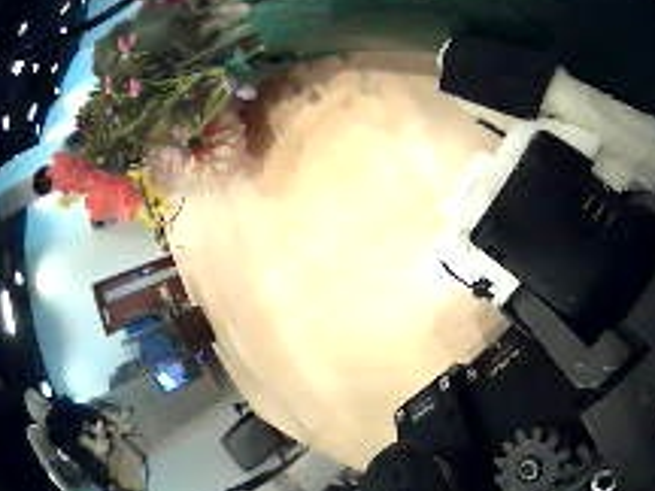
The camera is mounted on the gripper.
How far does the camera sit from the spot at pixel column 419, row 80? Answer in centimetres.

7.3 centimetres or so.

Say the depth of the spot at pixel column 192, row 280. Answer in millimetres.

Roughly 580 millimetres.

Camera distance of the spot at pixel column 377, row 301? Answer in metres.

Depth: 0.124 metres.

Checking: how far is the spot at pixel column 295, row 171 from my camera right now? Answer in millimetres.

143 millimetres or so.

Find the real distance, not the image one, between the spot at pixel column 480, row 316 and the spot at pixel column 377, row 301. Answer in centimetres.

~5.6 centimetres

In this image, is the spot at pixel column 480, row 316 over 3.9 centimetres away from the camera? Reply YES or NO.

YES

